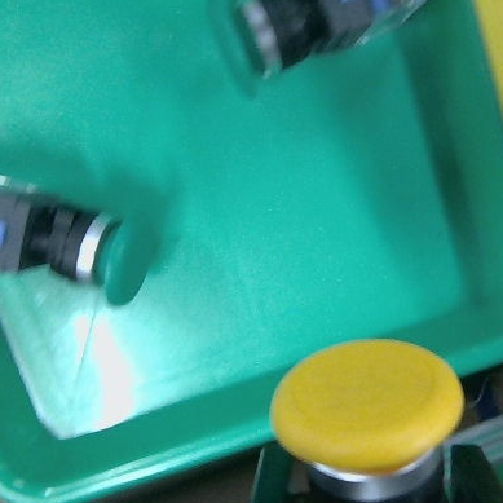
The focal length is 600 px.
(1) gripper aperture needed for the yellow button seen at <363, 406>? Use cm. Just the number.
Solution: 4.1
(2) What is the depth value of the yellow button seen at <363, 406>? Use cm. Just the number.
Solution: 12.7
